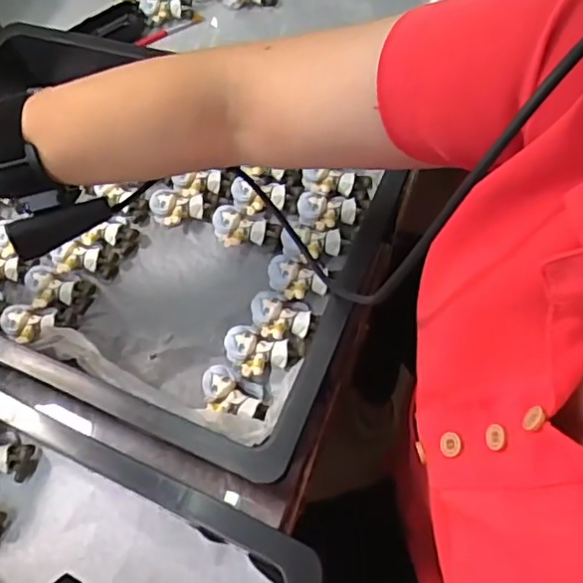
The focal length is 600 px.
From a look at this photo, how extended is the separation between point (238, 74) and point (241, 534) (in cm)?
25.4

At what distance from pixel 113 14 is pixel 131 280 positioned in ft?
0.974

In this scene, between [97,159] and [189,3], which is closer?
[97,159]

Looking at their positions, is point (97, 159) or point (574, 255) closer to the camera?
point (574, 255)

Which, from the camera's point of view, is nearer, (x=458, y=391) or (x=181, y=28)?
(x=458, y=391)

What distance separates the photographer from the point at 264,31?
59.5 centimetres

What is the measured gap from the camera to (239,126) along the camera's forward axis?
0.342 meters

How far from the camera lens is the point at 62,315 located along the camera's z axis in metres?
0.484

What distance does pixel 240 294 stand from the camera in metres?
0.487

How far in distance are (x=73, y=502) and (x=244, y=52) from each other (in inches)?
12.94

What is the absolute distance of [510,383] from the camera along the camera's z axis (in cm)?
27.8

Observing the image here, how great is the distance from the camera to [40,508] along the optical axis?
431 millimetres

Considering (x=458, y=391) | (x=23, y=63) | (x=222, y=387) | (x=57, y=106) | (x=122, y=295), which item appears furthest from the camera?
(x=23, y=63)

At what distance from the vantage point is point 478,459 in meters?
0.283

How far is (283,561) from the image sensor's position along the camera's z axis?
326 mm

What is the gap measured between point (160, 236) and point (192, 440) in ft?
0.712

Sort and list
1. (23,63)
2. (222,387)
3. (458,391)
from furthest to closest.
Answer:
(23,63) > (222,387) > (458,391)

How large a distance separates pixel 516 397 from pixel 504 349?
0.021 metres

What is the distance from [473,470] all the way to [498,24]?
0.642ft

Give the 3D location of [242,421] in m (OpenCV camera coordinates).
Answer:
(-0.035, 0.090, 0.422)

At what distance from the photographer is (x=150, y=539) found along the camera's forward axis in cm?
41.5

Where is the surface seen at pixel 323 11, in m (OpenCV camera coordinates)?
(0.033, -0.284, 0.585)

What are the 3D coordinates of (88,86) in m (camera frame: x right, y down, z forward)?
(-0.122, -0.123, 0.344)
